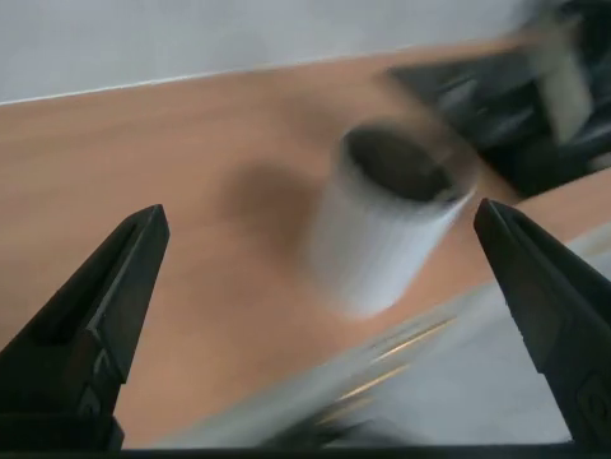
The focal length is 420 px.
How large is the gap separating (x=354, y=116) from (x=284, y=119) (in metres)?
0.142

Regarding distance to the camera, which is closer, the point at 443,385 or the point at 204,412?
the point at 204,412

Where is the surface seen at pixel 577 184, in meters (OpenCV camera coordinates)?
(0.527, -0.088, 0.806)

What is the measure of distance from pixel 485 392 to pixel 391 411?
0.360 m

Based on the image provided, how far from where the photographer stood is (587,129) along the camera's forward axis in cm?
93.3

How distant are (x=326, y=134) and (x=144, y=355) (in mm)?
489

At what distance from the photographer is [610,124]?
38.05 inches

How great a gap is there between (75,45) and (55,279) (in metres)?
0.403

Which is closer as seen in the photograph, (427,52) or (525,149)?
(525,149)

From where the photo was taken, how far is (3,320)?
1.494ft

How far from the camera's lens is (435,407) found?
1.322 m

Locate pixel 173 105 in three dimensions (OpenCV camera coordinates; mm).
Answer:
(-237, -224, 738)

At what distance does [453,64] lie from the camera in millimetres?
1013

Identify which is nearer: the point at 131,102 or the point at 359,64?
the point at 131,102

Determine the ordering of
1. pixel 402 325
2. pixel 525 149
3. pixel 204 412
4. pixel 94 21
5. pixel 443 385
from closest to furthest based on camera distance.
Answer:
pixel 204 412
pixel 402 325
pixel 94 21
pixel 525 149
pixel 443 385

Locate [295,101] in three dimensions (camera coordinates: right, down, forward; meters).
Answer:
(-0.018, -0.251, 0.808)

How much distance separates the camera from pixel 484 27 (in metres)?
1.137

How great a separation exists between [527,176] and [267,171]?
49.4 centimetres

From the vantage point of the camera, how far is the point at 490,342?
4.859ft

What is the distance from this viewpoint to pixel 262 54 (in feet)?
2.786

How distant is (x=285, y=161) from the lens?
2.286ft

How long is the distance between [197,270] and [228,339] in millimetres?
105

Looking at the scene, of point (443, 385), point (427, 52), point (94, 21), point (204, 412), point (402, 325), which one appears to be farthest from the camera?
point (443, 385)
